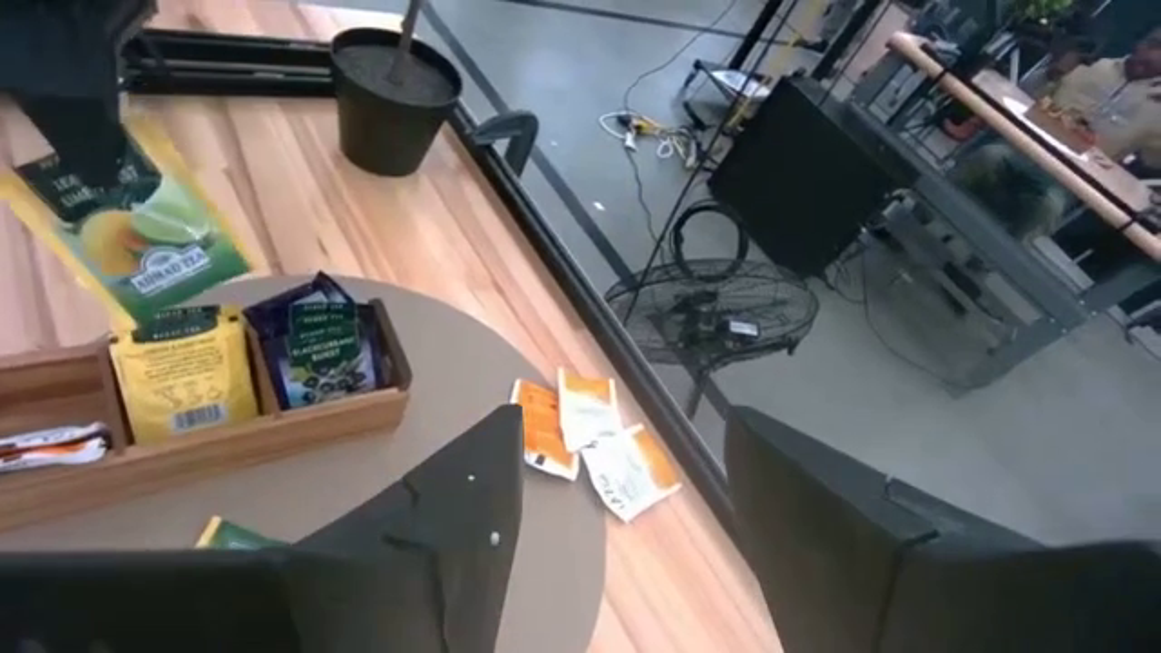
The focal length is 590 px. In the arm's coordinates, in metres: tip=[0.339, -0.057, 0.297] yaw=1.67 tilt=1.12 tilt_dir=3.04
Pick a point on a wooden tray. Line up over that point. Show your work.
Wooden tray: pixel (58, 383)
Where the gripper would land: below the picture
Error right in the picture ~ -0.218 m
Error up in the picture ~ 0.139 m
Picture right, in the arm's axes = (cos(yaw), sin(yaw)) = (cos(1.67), sin(1.67)) = (-0.099, 0.995)
Picture up, in the arm's axes = (-sin(yaw), cos(yaw)) = (-0.995, -0.099)
Move = error right * picture right + error up * picture up = -0.218 * (-0.099, 0.995) + 0.139 * (-0.995, -0.099) = (-0.117, -0.231) m
Target = tip + move = (0.339, -0.057) + (-0.117, -0.231) = (0.222, -0.288) m
Distance to move = sqrt((-0.117)**2 + (-0.231)**2) = 0.259 m
Lined up to begin with (within 0.02 m)? 0.259 >= 0.02, so no
